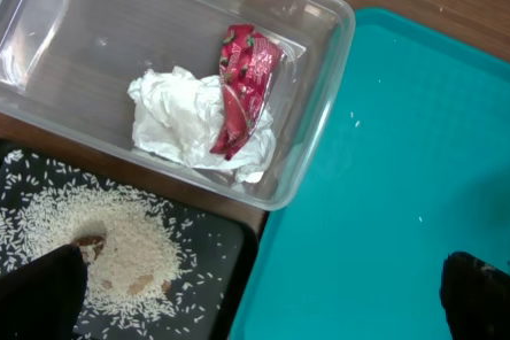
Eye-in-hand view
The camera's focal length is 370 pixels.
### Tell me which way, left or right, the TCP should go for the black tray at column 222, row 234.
Pretty sure it's left.

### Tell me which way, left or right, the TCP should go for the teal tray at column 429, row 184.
Pretty sure it's right.

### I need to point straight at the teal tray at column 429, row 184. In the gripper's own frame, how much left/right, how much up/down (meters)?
It's 0.184 meters right and 0.162 meters down.

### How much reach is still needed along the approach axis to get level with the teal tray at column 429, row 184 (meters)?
The teal tray at column 429, row 184: 0.281 meters.

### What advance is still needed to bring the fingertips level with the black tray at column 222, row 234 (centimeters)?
Looks like 22.8 centimeters.

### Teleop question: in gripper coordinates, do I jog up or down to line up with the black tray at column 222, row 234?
Move the gripper down.

